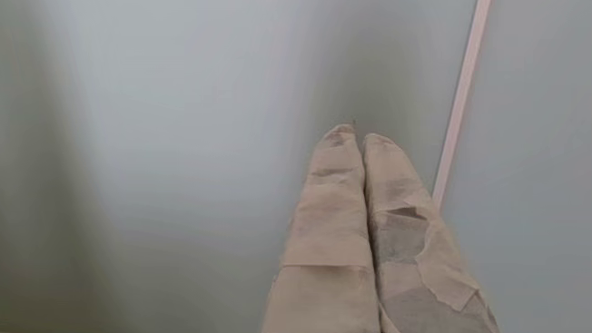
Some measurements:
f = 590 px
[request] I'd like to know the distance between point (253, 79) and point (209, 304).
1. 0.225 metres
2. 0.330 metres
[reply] 2
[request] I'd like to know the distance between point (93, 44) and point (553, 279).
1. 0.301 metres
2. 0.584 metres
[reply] 2
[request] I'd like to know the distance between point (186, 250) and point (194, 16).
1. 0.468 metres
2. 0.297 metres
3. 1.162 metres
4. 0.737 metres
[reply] 2
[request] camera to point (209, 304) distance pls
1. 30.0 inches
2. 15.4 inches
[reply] 1
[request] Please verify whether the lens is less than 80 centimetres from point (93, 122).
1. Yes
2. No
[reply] 1
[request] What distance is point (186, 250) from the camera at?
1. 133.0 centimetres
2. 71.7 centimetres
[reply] 2
